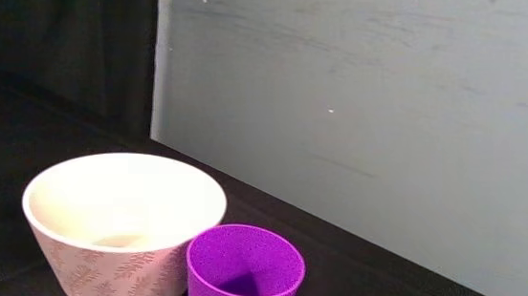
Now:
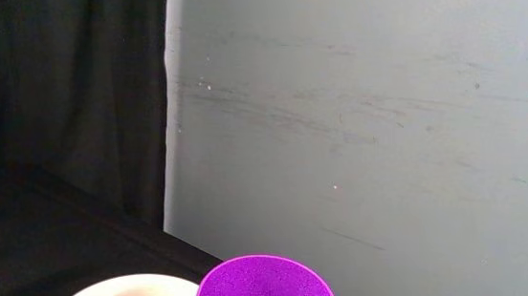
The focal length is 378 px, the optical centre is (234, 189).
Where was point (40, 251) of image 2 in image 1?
[20, 146]
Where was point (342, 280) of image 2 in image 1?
[329, 208]
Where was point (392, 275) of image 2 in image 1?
[380, 203]
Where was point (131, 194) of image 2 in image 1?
[116, 115]
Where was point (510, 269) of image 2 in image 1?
[497, 197]
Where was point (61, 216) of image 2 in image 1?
[42, 117]
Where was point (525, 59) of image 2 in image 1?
out of view
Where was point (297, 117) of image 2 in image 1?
[297, 35]
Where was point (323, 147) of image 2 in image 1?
[322, 68]
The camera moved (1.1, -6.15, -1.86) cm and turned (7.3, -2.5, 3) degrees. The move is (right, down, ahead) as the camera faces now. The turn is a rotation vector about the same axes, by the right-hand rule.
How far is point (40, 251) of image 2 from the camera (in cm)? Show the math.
In image 1: (20, 146)
Lens distortion: small
Without the rotation = (20, 146) rotated by (-7.3, 2.5, -3) degrees = (42, 205)
Shift in y = 205 - 251 = -46 px
Pixels from centre = 205 - 189 = 16 px
Depth = (focal length * move down - pixels from centre * move ahead) / shift = (378 * (-6.15) - 16 * (-1.86)) / (-46) = (-2324.7 - (-29.76)) / (-46) = -2294.94 / (-46) = 49.9 cm
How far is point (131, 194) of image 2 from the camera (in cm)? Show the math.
In image 1: (116, 115)
Lens distortion: small
Without the rotation = (116, 115) rotated by (-7.3, 2.5, -3) degrees = (133, 170)
Shift in y = 170 - 194 = -24 px
Pixels from centre = 170 - 189 = -19 px
Depth = (focal length * move down - pixels from centre * move ahead) / shift = (378 * (-6.15) - (-19) * (-1.86)) / (-24) = (-2324.7 - 35.34) / (-24) = -2360.04 / (-24) = 98.3 cm
